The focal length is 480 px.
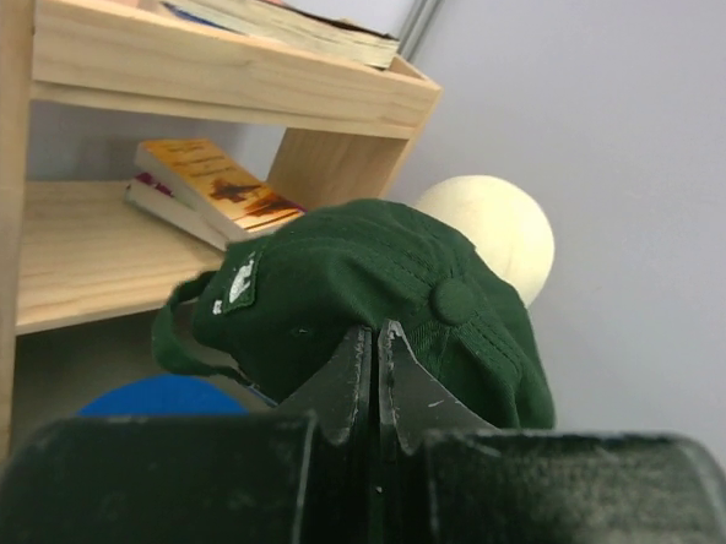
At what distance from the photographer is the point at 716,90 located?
54.9cm

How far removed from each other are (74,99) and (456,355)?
0.949 feet

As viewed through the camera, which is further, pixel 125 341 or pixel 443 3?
pixel 443 3

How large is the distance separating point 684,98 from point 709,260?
200mm

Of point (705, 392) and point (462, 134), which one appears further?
point (462, 134)

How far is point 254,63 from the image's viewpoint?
0.356m

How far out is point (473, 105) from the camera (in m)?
0.756

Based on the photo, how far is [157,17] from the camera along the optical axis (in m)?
0.298

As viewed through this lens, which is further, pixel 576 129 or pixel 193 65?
pixel 576 129

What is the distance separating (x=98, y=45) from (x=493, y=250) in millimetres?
323

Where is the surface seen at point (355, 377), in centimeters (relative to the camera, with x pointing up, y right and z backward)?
(-2.1, -0.2, -9.7)

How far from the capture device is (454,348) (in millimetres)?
153

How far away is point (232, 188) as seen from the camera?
0.571 m

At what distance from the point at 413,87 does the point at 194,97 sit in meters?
0.234

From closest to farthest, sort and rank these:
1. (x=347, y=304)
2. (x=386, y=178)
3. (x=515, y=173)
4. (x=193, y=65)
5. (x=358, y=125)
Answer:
(x=347, y=304), (x=193, y=65), (x=358, y=125), (x=386, y=178), (x=515, y=173)

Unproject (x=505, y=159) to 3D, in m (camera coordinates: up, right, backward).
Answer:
(0.173, 0.220, -0.731)

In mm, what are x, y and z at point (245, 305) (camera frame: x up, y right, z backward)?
(-11, -39, -159)

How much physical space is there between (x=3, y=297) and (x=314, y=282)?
34.2 centimetres

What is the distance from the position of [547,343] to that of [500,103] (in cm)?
37.4

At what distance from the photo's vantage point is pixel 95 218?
0.526m

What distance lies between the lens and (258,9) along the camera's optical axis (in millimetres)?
408

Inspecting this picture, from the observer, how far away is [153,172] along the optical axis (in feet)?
1.801

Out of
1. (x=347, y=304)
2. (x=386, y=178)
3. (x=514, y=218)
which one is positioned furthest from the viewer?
(x=386, y=178)
